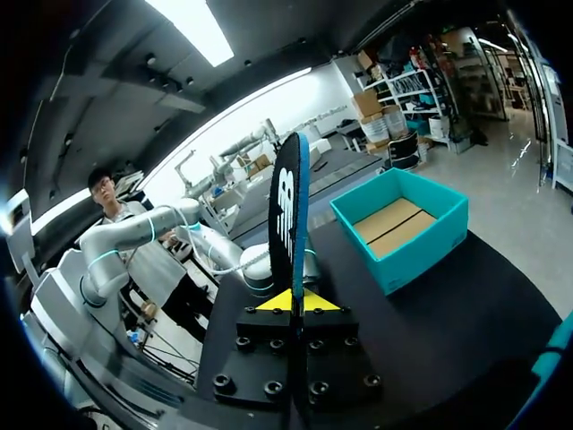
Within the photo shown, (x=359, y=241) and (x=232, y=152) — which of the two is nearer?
(x=359, y=241)

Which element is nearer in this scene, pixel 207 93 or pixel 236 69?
pixel 236 69

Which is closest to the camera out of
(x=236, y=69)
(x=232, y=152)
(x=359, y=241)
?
(x=359, y=241)

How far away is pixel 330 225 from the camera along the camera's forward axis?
0.816 meters

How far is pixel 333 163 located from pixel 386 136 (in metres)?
1.329

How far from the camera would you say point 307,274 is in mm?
431

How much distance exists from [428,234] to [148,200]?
123.17 inches

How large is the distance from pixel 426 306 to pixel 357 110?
8.761 ft

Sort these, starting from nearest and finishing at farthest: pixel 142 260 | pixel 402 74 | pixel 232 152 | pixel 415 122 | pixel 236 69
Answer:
pixel 142 260 → pixel 232 152 → pixel 402 74 → pixel 415 122 → pixel 236 69

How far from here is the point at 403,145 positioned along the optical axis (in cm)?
122.2

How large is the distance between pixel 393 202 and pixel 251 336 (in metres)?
0.756

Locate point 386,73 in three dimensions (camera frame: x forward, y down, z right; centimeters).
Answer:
(253.2, -285.4, 170.1)

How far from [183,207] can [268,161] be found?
3953 mm

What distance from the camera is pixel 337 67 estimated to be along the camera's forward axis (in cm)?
349.6

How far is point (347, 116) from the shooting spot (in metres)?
4.100

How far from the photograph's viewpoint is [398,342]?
0.295 m

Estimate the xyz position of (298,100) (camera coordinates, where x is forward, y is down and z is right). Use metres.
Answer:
(3.907, -2.906, -0.006)

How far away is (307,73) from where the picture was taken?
364.3 cm

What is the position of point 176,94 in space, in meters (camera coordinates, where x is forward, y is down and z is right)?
(2.296, -2.288, -2.212)

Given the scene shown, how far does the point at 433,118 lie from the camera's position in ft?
7.239

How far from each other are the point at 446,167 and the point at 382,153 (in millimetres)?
979

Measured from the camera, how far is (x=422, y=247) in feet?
1.155

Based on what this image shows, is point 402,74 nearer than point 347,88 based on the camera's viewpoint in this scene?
Yes
